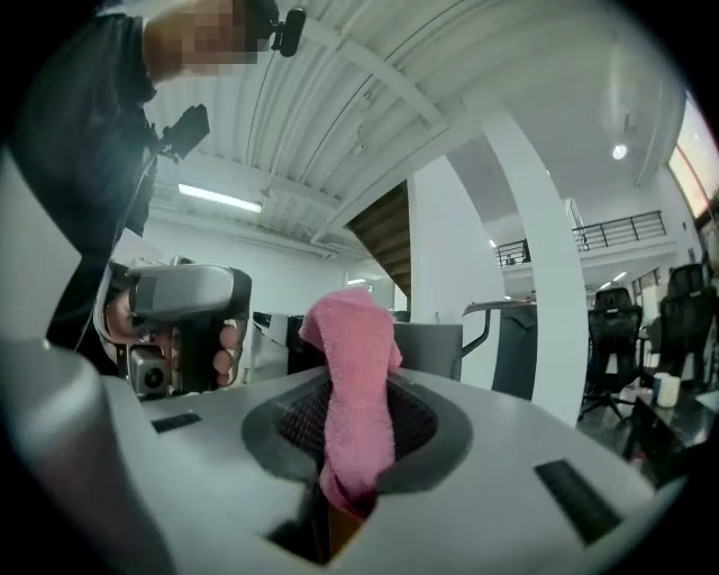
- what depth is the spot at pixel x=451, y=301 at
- 1.60 m
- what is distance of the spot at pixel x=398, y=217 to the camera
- 2.34 m
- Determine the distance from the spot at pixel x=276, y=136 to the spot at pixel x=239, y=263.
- 2.50 m
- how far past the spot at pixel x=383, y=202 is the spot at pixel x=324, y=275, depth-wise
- 1.79 m
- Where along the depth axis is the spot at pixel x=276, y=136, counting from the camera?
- 1.35 m
